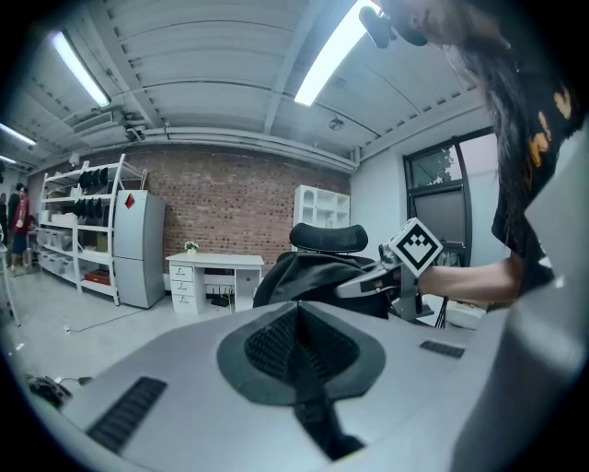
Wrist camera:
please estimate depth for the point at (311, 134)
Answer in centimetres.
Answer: 202.0 cm
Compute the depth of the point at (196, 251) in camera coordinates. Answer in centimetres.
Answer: 182.2 cm
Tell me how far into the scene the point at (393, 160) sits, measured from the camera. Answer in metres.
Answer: 1.752 m
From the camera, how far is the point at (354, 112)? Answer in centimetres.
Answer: 144.9 cm
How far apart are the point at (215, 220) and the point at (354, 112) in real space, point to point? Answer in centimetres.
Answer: 252.1 cm
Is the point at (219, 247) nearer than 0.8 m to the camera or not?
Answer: no
